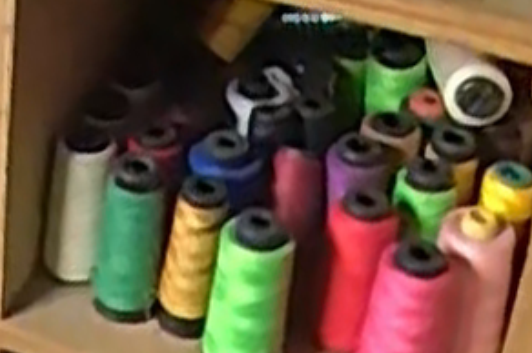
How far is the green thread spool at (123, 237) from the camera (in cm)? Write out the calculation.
Opposite edges: (141, 154), (118, 321)
Physical size ≈ 11.2 cm
Size in pixels = √((141 - 118)² + (321 - 154)²) = 169 px
Focal length ≈ 1350 px
Distance from the camera = focal length × physical size / size in pixels = 1350 × 11.2 / 169 = 89.5 cm
